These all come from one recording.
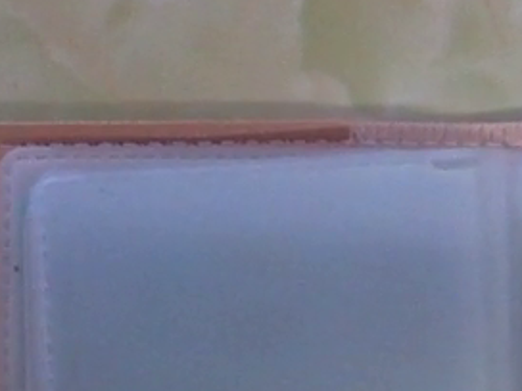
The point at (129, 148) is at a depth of 3.9 inches.
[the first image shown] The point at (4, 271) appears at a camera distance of 3.6 inches.
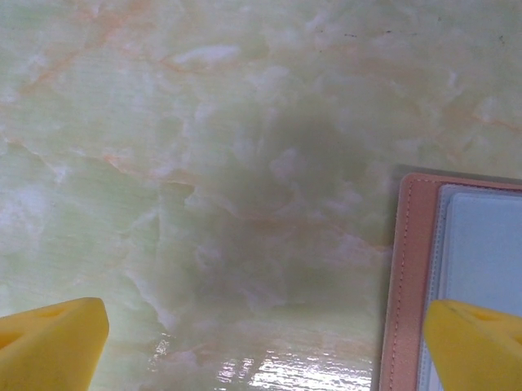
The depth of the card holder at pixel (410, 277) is 5.4 inches.
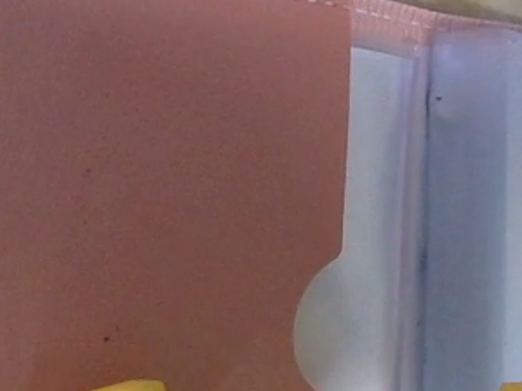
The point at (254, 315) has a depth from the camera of 4.0 inches.
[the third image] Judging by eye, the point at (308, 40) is 4.0 inches from the camera.
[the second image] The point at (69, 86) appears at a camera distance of 5.8 inches.
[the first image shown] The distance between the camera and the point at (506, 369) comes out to 3.9 inches.
